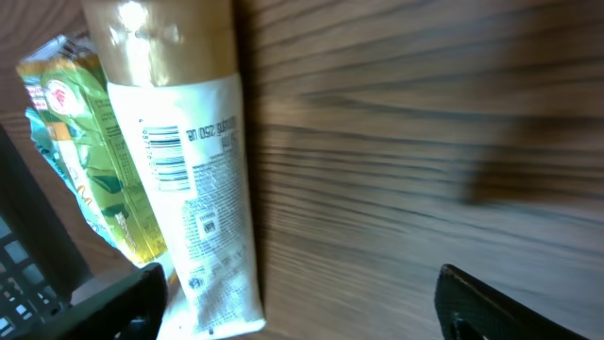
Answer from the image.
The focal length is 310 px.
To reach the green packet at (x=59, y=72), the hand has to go left.
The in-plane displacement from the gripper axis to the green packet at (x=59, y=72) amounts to 10.1 centimeters to the left and 5.5 centimeters up.
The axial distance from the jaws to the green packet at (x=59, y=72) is 6.0 centimeters.
